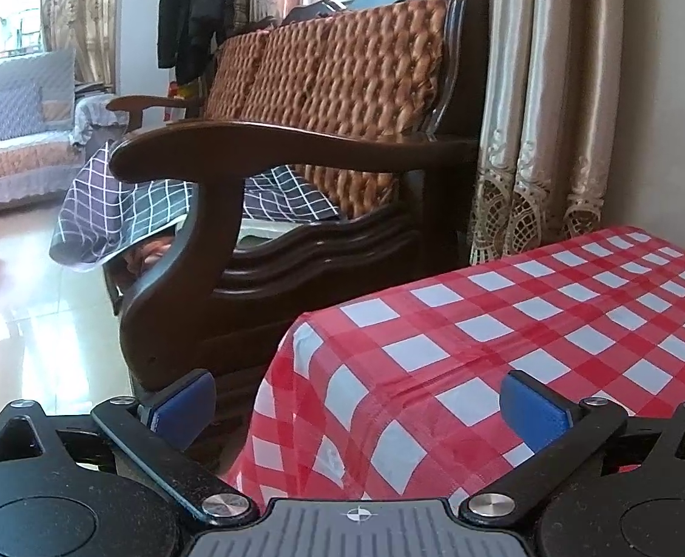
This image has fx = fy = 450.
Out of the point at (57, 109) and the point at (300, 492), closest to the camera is the point at (300, 492).
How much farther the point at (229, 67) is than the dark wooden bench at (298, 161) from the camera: one hundred fourteen centimetres.
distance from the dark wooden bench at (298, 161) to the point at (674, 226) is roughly fifty-six centimetres
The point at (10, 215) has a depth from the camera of one hundred eighty-three centimetres.
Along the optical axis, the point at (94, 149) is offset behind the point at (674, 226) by one hundred forty-six centimetres.
